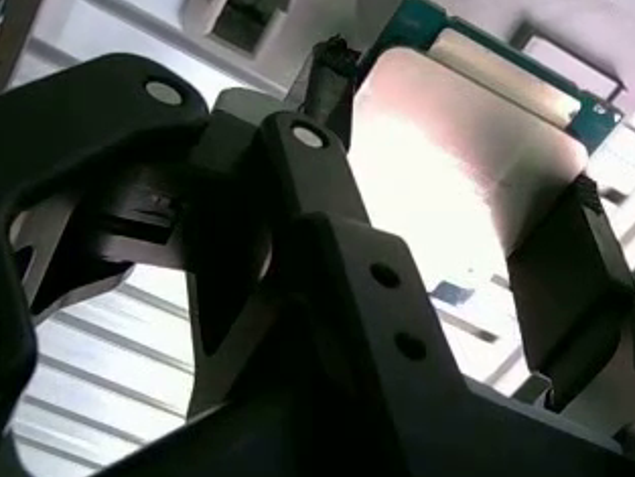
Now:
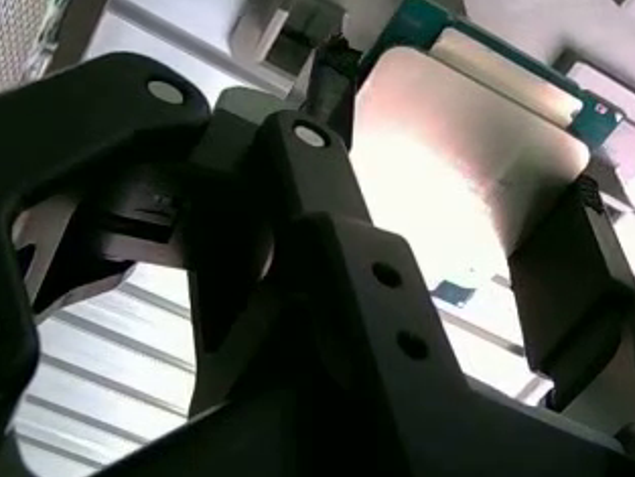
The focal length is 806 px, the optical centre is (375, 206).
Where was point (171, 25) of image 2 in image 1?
[121, 0]
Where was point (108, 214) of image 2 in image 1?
on the gripper
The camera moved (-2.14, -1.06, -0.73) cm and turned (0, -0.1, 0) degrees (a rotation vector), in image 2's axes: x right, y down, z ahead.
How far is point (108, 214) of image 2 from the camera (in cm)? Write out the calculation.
Same point in image 1: it moves with the camera, so can't triangulate
Depth ~ 10.5 cm
